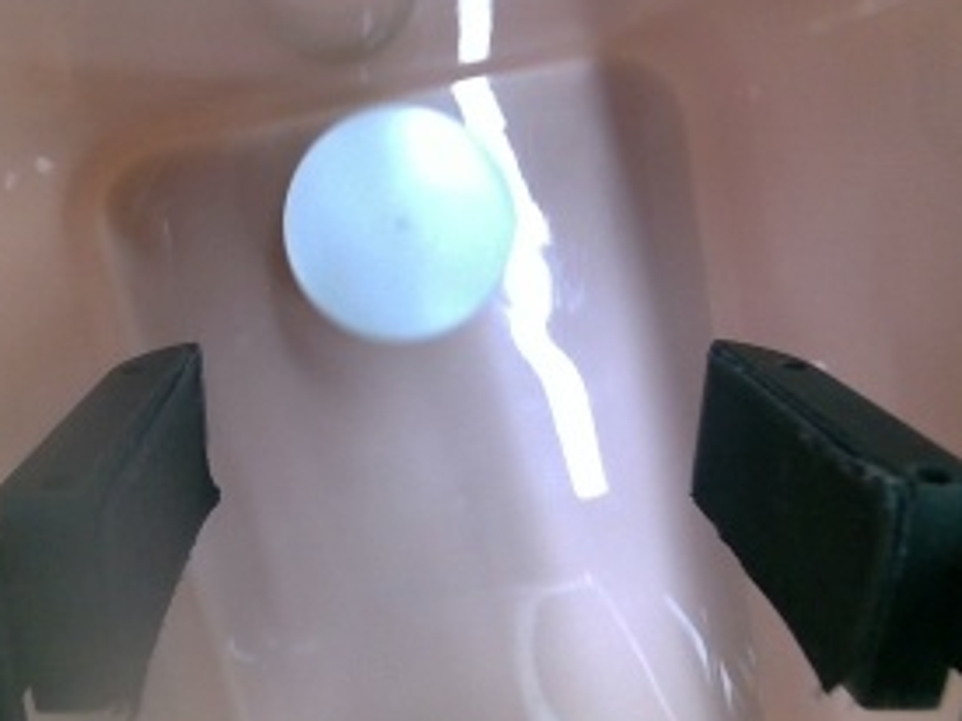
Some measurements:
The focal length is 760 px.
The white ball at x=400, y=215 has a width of 4 cm.
